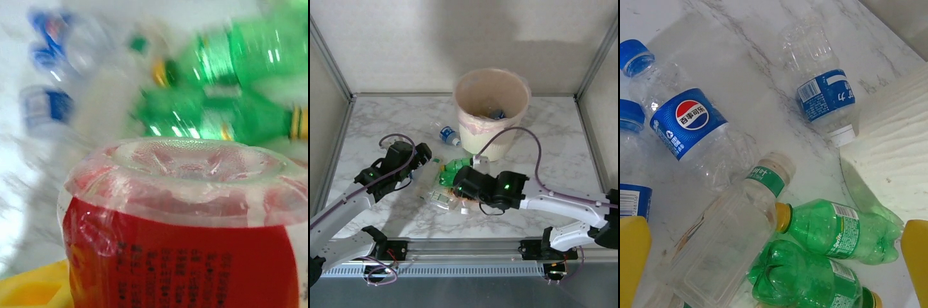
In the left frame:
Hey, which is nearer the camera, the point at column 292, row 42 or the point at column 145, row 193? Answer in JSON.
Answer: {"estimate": "point at column 145, row 193"}
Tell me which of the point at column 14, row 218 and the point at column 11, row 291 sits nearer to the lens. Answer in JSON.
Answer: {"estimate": "point at column 11, row 291"}
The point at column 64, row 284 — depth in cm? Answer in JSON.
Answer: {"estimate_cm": 7}
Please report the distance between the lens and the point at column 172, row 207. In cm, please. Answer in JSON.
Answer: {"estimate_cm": 5}
